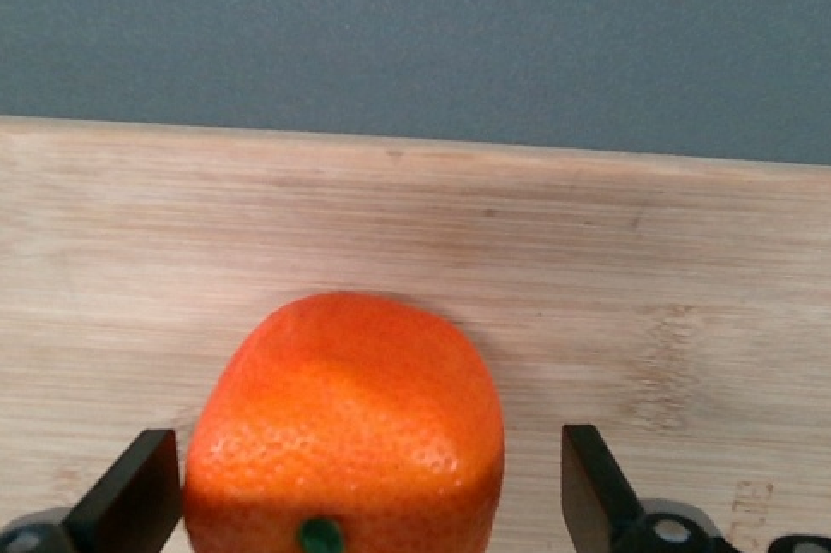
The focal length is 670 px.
Tell me the horizontal and vertical moves to align the end effector with the orange. Report lengths in cm. left: 0.2 cm, up: 2.3 cm
What distance is the orange from the camera at, in cm? ~12.2 cm
